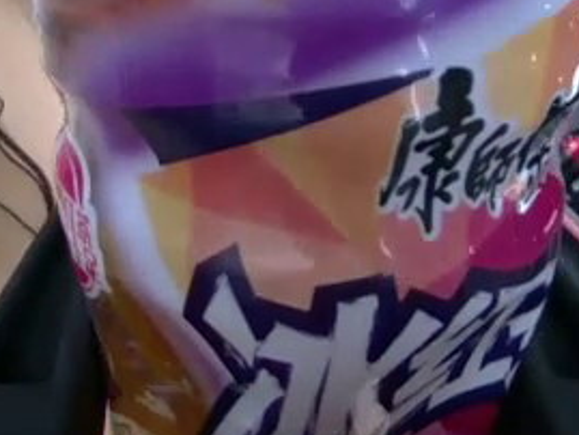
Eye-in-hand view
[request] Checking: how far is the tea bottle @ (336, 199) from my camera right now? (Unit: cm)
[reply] 7 cm
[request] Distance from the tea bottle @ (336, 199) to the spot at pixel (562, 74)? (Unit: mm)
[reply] 24 mm
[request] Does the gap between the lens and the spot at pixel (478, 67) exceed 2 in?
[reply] yes
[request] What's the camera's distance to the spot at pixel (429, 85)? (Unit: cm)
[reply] 6 cm
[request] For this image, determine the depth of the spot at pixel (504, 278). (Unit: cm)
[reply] 7 cm
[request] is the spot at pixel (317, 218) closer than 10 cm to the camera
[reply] yes
